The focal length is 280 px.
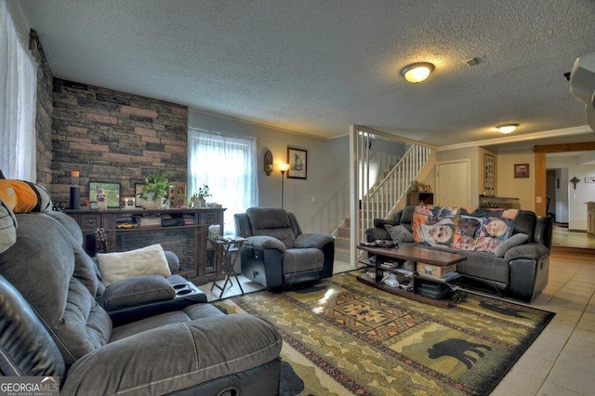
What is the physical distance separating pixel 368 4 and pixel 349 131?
11.2 feet

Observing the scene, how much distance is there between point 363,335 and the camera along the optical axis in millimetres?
2273

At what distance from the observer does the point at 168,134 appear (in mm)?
3748

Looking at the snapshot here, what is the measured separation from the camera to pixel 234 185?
4.34m

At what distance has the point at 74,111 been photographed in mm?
3121

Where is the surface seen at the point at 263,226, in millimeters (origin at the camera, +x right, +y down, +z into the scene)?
(-484, 404, 3922)

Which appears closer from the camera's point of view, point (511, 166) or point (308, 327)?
point (308, 327)

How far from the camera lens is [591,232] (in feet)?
22.3

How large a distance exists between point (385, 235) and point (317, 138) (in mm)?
2404

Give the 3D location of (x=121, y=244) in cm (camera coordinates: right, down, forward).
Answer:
(-206, 55, 322)

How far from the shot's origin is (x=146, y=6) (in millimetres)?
1854

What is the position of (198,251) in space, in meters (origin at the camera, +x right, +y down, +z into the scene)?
(-1.31, 0.71, 3.65)

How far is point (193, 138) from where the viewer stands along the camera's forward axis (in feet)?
13.0

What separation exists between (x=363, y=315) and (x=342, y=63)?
241cm

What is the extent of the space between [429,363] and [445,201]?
521 centimetres

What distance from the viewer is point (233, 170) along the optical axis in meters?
4.34

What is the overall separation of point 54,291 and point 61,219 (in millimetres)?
940

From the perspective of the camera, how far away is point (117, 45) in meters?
2.32

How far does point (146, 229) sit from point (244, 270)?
1.35 metres

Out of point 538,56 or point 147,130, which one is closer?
point 538,56

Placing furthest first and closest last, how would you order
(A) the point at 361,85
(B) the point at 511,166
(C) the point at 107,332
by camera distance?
(B) the point at 511,166, (A) the point at 361,85, (C) the point at 107,332

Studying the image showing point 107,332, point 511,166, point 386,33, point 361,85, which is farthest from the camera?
point 511,166

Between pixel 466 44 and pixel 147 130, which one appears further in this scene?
pixel 147 130
